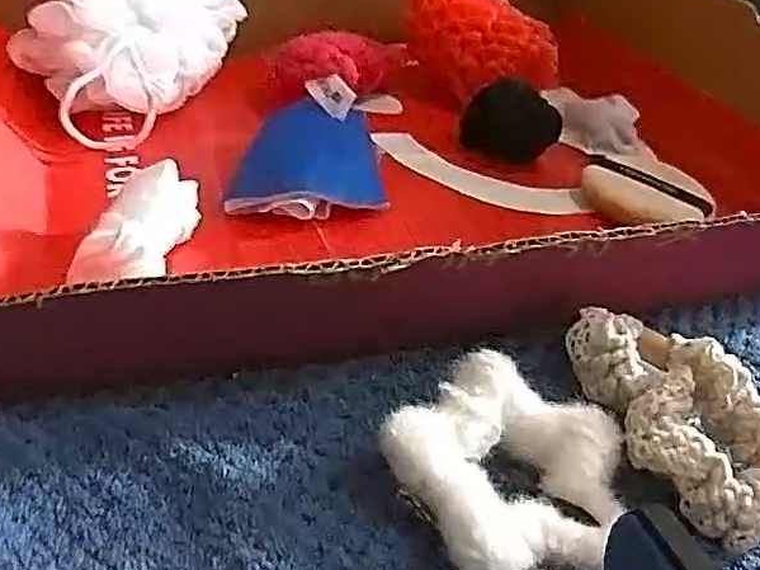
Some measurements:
If someone pokes the left side of the black pompom from the camera's perspective, does it slide farther or closer with respect to the cream knitted scrunchie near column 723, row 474? -> Closer.
Coming at the cream knitted scrunchie from the side opposite the black pompom: is that the right or left in the camera image? -> Right.
In a depth image where larger numbers mean farther from the camera, which would have the smaller value, the cream knitted scrunchie or the black pompom? -> The cream knitted scrunchie.
Suppose the image is rotated 180 degrees. Which of the cream knitted scrunchie or the black pompom would end up nearer the bottom edge? -> The black pompom.
To stretch a string straight from the camera to one object, which needs the longer string, the cream knitted scrunchie or the black pompom? -> The black pompom.
